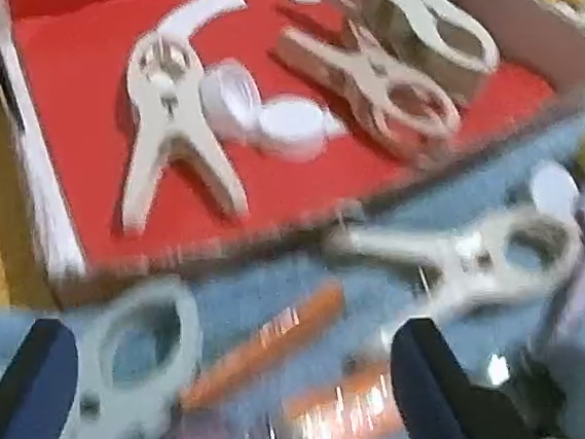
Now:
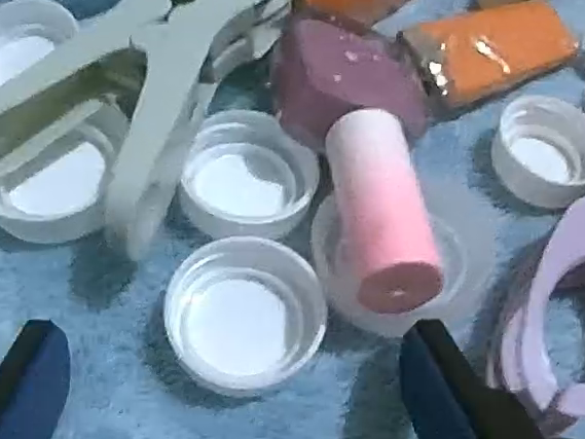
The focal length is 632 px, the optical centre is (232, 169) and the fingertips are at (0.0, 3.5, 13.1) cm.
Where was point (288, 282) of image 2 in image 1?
out of view
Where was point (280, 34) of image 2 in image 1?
[167, 429]
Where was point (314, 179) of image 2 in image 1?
out of view
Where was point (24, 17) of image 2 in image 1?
out of view
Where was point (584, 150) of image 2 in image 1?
out of view
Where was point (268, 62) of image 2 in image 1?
out of view
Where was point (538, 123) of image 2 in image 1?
out of view
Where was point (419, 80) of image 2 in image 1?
out of view
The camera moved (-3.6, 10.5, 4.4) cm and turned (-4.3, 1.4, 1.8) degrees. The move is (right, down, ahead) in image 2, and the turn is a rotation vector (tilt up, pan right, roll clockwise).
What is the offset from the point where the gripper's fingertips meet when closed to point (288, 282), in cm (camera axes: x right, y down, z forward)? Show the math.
In image 1: out of view, so can't triangulate
Estimated depth ≈ 12.7 cm
Right of the camera = (x − centre x) × depth / focal length = (288 − 232) × 12.7 / 632 = 1.1 cm
Down from the camera = (y − centre y) × depth / focal length = (282 − 169) × 12.7 / 632 = 2.3 cm
Offset = (right, down, depth) − fingertips = (1.1, 2.3, 12.7) − (0.0, 3.5, 13.1) = (1.1, -1.2, -0.4) cm
Between the fingers? maybe
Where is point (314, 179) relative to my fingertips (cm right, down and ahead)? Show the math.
In image 1: out of view, so can't triangulate
Estimated depth ≈ 14.0 cm
Right of the camera = (x − centre x) × depth / focal length = (314 − 232) × 14.0 / 632 = 1.8 cm
Down from the camera = (y − centre y) × depth / focal length = (179 − 169) × 14.0 / 632 = 0.2 cm
Offset = (right, down, depth) − fingertips = (1.8, 0.2, 14.0) − (0.0, 3.5, 13.1) = (1.8, -3.3, 0.9) cm
Between the fingers? no
